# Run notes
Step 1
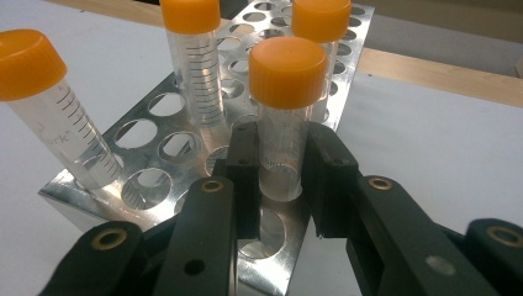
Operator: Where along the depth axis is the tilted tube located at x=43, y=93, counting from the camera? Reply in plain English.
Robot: Estimated at 3.0 inches.
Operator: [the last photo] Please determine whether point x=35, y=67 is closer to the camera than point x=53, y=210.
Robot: Yes.
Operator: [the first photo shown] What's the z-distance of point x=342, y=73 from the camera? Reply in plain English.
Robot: About 6.3 inches from the camera.
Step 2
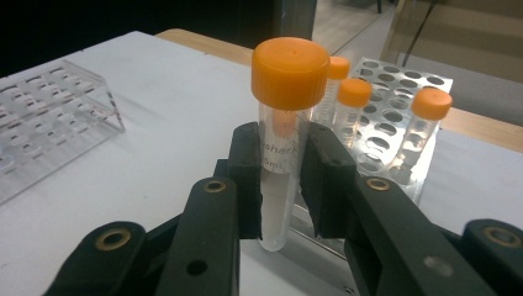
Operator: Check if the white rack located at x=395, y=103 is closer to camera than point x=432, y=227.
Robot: No.
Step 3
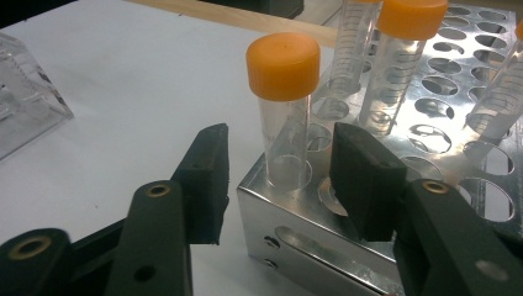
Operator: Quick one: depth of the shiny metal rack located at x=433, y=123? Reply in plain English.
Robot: 5.0 inches.
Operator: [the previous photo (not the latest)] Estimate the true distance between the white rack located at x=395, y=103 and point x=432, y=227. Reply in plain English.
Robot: Around 9.0 inches, point to point.
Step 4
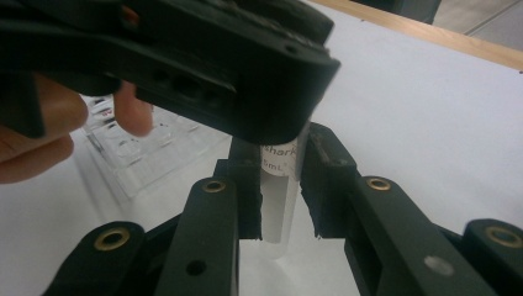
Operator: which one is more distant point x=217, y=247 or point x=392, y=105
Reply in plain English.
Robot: Point x=392, y=105 is more distant.
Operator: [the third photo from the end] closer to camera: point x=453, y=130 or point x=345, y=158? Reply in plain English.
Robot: It's point x=345, y=158.
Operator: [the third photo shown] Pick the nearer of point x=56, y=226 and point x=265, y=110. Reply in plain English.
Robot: point x=265, y=110
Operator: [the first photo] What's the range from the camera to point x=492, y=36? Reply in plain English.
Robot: About 44.3 inches.
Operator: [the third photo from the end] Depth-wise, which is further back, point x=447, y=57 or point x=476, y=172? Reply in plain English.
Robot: Point x=447, y=57, I'd say.
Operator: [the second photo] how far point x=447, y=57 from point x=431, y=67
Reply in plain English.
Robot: They're about 28.9 inches apart.
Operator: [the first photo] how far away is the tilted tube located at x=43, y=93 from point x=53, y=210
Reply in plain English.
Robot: Around 5.4 inches, point to point.
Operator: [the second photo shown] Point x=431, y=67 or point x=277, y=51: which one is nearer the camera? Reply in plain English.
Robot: Point x=277, y=51 is nearer.
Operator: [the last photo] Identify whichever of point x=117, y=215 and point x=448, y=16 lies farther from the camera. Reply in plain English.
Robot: Point x=448, y=16 sits farther back.
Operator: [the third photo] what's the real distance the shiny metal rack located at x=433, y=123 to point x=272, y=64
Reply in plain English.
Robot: The distance is about 3.9 inches.
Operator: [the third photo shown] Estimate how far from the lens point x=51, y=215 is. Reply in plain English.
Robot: It's 7.2 inches away.
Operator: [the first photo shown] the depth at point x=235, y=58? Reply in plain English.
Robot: 6.7 inches.
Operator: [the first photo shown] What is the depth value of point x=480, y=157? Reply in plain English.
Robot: Estimated at 8.7 inches.
